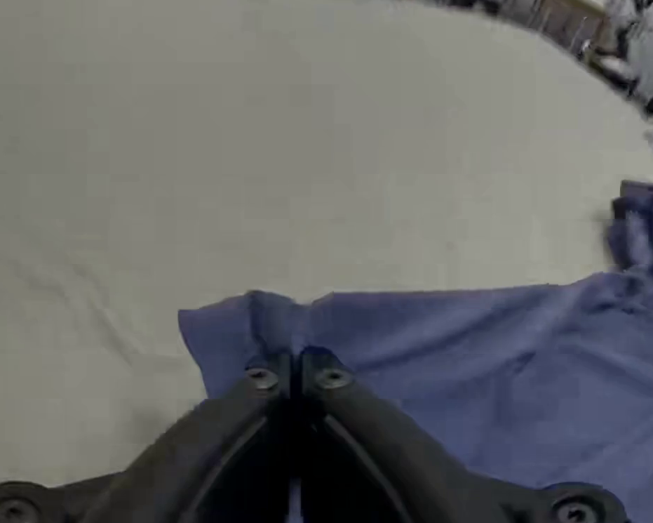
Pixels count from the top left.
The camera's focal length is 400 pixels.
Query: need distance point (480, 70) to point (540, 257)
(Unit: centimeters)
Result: 45.1
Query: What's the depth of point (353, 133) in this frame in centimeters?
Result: 39.8
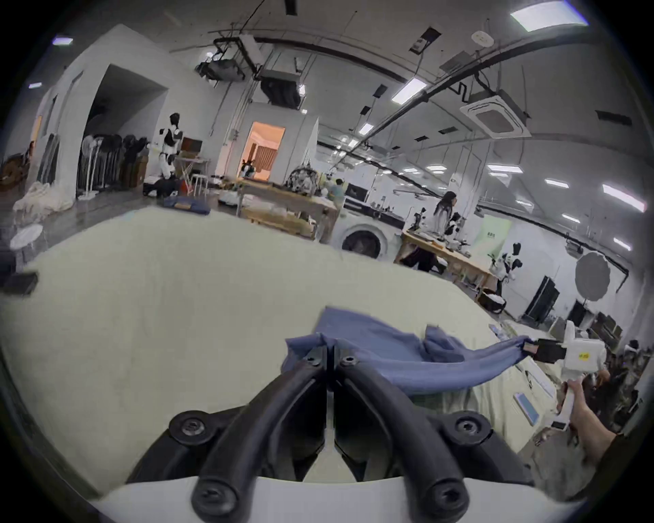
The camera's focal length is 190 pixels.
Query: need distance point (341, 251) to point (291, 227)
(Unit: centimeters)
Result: 80.0
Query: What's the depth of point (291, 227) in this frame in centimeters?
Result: 173.1
